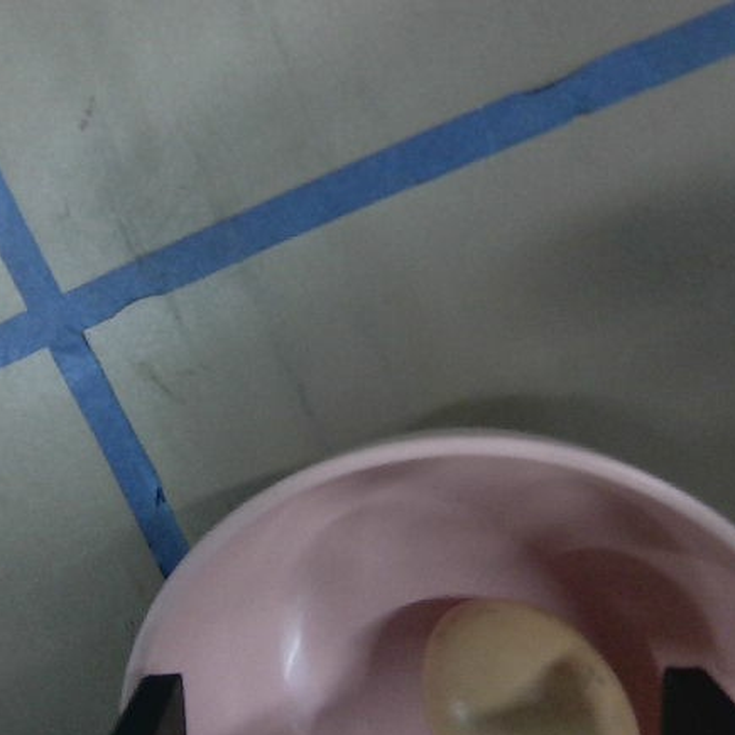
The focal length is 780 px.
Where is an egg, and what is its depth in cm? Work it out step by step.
Pixel: (533, 705)
Opposite edges: (424, 705), (631, 705)
Size in pixels = 631 - 424 = 207 px
Physical size ≈ 4.5 cm
Depth = focal length * physical size / size in pixels = 780 * 4.5 / 207 = 17.0 cm
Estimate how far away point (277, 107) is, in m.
0.176
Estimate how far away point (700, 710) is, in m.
0.129
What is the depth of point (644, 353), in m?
0.178
